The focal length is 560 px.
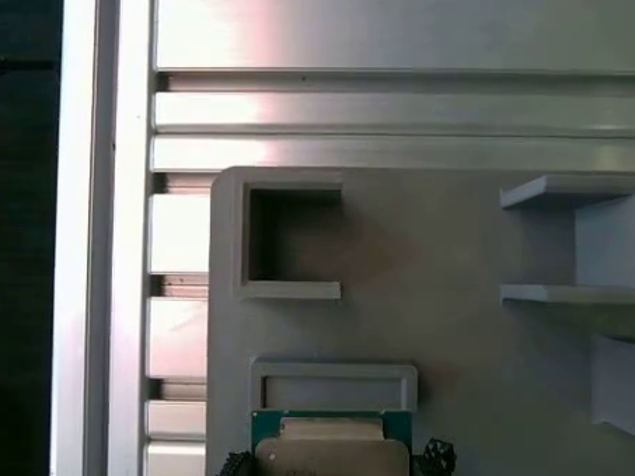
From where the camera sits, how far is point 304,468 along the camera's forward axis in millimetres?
151

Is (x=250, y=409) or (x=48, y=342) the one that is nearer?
(x=250, y=409)

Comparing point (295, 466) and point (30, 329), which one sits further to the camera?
point (30, 329)

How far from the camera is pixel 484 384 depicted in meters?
0.205

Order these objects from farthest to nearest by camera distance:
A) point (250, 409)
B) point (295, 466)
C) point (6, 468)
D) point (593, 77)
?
point (6, 468) > point (593, 77) > point (250, 409) > point (295, 466)

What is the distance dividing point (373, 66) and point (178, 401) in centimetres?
15.0

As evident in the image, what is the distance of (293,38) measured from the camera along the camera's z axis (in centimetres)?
21.9

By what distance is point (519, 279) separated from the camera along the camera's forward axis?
8.14 inches

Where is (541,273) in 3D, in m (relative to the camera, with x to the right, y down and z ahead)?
(0.083, 0.013, 0.207)

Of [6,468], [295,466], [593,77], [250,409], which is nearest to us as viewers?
[295,466]

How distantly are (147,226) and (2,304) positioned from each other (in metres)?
1.001

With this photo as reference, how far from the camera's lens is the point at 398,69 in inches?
8.58

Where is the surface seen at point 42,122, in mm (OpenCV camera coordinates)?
(-538, -227, 1069)

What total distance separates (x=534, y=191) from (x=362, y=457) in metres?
0.098

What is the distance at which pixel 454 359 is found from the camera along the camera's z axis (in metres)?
0.205

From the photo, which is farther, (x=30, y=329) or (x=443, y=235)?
(x=30, y=329)

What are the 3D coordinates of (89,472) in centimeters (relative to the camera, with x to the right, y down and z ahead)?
(-8.9, 9.1, 20.9)

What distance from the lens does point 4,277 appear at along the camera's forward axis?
104.9 cm

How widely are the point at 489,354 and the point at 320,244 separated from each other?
0.075 meters

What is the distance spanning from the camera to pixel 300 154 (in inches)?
8.54

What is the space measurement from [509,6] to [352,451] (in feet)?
0.576

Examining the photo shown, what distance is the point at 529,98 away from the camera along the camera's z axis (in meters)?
0.218

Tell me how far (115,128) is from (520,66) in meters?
0.160
